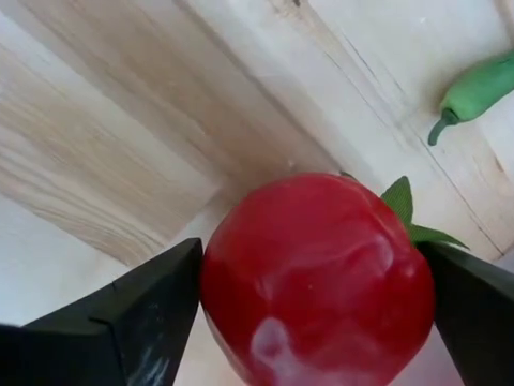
1. If the red tomato at x=319, y=291 were turned to face toward the green chilli, which way would it face in the image, left or right?
Right.
2. Sliding the green chilli away from the red tomato at x=319, y=291? Push it left or right, as the camera sees it?
Right.
3. If objects in the photo were listed from top to bottom, which of the red tomato at x=319, y=291 or the green chilli would come earlier?
The green chilli.
4. Under the convention that brightness falls off with distance from the lens in a depth image, which object shows up more brightly, the green chilli or the red tomato at x=319, y=291?
The red tomato.
